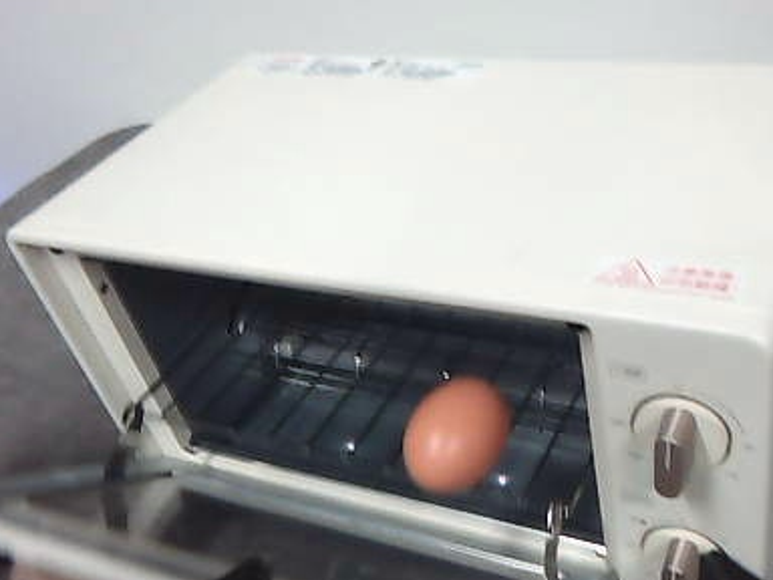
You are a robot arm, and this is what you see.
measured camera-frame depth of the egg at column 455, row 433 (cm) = 41.5
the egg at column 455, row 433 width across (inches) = 2.3
